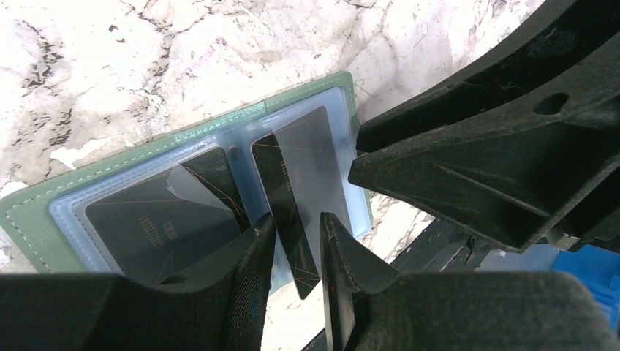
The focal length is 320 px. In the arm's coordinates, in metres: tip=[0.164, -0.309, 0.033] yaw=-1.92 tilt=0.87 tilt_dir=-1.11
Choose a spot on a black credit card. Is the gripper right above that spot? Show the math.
Black credit card: pixel (160, 228)
Going straight down, the gripper lands at: (283, 211)
Error right in the image ≈ -0.056 m
Error up in the image ≈ 0.007 m, ignoring height (the point only appears below the landing spot because of the viewpoint)
Image right, in the arm's axes = (cos(yaw), sin(yaw)) = (cos(-1.92), sin(-1.92)) = (-0.342, -0.940)
Image up, in the arm's axes = (-sin(yaw), cos(yaw)) = (0.940, -0.342)
Move = error right × image right + error up × image up = -0.056 × (-0.342, -0.940) + 0.007 × (0.940, -0.342) = (0.026, 0.050) m
Target = tip + move = (0.164, -0.309) + (0.026, 0.050) = (0.190, -0.259) m
Length of the move = √(0.026² + 0.050²) = 0.056 m
Lined up (within 0.02 m)? 0.056 ≥ 0.02, so no
